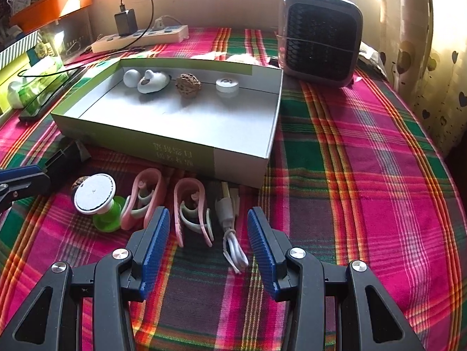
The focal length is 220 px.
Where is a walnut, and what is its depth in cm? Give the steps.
Location: (187, 84)
Edges: (177, 78), (197, 93)
Apparent span = sqrt((197 - 177)**2 + (93 - 78)**2) = 25 px
Physical span ~ 2.9 cm
Distance from the camera = focal length * physical span / apparent span = 220 * 2.9 / 25 = 25.5 cm
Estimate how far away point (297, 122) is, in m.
0.215
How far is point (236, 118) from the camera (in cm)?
22.0
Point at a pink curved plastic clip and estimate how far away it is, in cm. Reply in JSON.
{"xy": [148, 178], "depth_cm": 15.8}
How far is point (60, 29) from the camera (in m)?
0.425
